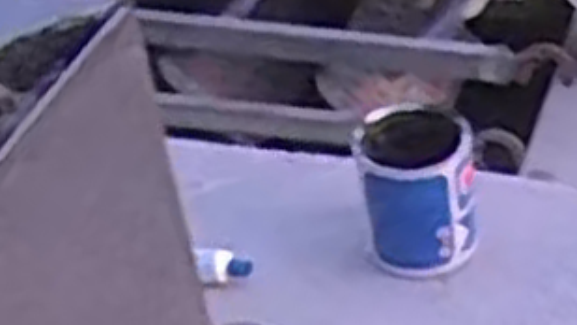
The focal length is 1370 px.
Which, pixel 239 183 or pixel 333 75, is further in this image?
pixel 333 75

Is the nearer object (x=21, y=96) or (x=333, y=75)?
(x=21, y=96)

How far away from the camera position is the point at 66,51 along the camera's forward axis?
77.2 cm

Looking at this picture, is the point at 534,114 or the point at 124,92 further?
the point at 534,114

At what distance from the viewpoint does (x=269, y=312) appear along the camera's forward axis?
121.4 cm

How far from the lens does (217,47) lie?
2487mm

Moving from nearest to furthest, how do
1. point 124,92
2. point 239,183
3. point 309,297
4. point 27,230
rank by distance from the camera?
point 27,230, point 124,92, point 309,297, point 239,183

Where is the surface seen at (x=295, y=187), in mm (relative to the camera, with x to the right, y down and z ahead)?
(8, 26, 1407)

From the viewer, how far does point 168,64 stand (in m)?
2.509

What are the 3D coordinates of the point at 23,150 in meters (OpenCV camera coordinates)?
(-0.133, -0.006, 0.704)

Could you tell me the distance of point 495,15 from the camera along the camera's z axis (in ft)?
8.165

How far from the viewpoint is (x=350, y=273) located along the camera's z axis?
1.267 metres

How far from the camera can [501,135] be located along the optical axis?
2.273 metres

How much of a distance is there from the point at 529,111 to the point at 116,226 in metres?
1.574

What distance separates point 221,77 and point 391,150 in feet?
4.299

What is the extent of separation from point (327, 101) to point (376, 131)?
120.5 centimetres

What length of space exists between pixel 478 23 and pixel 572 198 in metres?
1.253

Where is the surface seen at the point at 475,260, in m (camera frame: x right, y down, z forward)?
(0.168, 0.088, 1.219)

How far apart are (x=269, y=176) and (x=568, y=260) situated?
0.348 meters

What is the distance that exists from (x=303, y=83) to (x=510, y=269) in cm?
125.4

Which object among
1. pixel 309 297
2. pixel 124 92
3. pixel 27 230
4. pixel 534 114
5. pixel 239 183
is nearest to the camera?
pixel 27 230

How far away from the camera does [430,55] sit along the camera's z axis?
89.87 inches

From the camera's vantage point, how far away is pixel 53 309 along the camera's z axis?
0.744m
